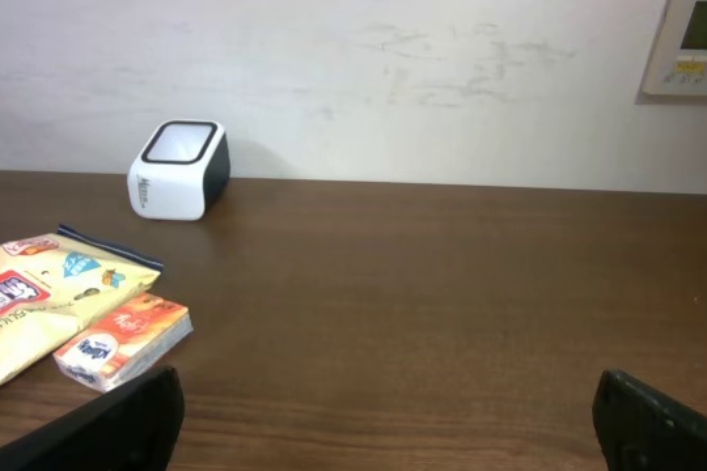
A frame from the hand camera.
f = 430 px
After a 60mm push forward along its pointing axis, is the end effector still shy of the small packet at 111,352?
yep
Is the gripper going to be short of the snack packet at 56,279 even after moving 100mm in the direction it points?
yep
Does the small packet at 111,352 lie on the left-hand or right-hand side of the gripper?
left
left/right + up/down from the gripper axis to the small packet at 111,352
187mm left, 121mm down
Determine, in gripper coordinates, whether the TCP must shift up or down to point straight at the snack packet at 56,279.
down
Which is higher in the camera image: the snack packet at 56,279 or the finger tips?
the snack packet at 56,279
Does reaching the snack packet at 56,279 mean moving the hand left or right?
left
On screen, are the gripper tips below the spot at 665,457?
nope
